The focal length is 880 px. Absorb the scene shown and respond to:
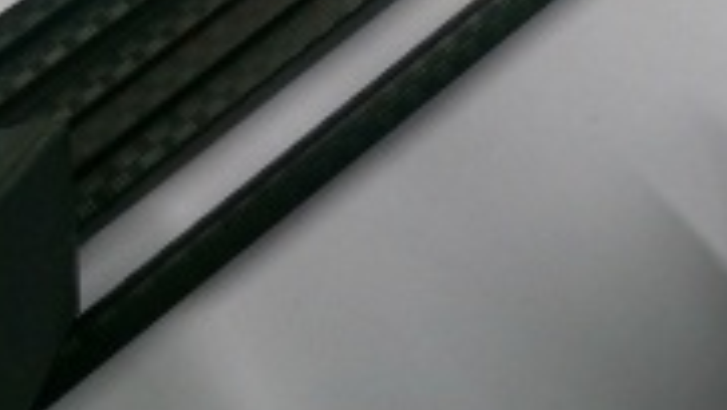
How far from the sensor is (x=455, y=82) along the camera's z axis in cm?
11.4

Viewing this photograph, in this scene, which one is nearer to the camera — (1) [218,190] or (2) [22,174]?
(2) [22,174]

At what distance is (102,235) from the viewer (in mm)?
106

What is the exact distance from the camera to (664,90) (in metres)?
0.12

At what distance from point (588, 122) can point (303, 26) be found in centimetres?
3.9

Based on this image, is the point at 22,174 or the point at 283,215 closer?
the point at 22,174

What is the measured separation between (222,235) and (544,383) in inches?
1.60

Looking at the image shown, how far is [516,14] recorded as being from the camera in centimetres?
11.6

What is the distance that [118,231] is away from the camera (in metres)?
0.11

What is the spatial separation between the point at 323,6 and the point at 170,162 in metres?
0.03

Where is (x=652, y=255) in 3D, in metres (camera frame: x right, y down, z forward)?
(0.035, 0.006, 0.108)

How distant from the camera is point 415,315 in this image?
0.10m

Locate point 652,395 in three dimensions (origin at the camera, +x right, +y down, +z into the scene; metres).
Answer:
(0.032, 0.021, 0.102)

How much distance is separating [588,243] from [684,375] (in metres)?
0.02

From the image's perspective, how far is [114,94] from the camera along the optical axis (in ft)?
0.36

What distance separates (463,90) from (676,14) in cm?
3.2

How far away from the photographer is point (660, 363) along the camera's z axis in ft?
0.34

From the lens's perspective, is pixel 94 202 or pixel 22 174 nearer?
pixel 22 174

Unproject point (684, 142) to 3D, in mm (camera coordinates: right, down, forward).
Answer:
(41, -8, 113)

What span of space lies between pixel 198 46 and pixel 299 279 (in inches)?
1.29

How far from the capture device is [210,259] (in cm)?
10.4
